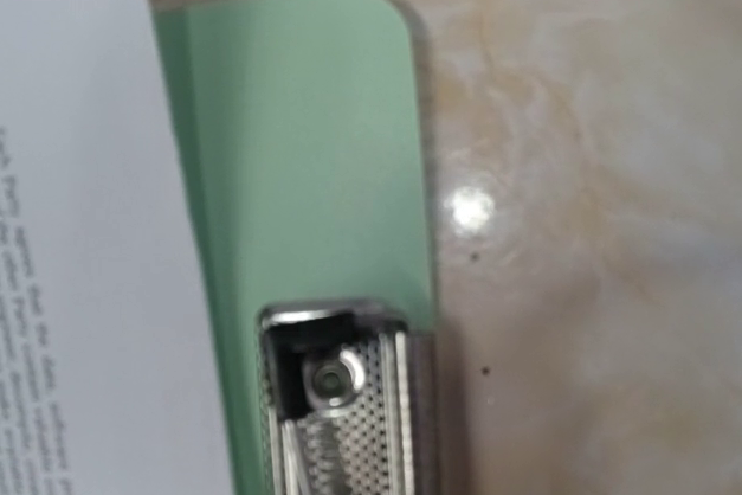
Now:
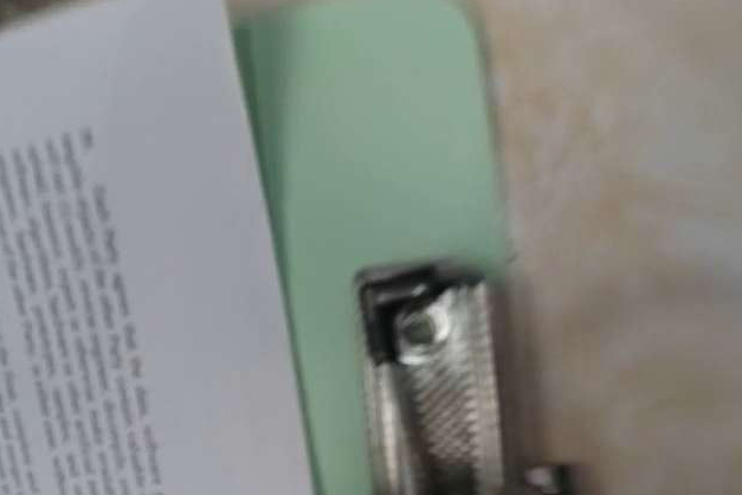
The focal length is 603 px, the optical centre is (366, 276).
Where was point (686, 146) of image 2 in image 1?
[692, 141]
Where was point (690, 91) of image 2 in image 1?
[700, 79]
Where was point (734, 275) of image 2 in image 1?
[738, 292]
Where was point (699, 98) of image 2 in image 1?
[710, 88]
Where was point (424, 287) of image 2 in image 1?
moved
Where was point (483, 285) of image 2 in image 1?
moved
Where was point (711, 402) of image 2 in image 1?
[702, 435]
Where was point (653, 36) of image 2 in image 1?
[661, 14]
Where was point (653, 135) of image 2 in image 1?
[655, 126]
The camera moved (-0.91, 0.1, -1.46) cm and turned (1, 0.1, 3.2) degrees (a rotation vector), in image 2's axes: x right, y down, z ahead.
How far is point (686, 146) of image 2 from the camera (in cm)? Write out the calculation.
Same point in image 1: (692, 141)
Lens distortion: too large to triangulate
Estimated depth ≈ 11.5 cm
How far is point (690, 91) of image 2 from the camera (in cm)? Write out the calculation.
Same point in image 1: (700, 79)
Lens distortion: too large to triangulate
Estimated depth ≈ 11.6 cm
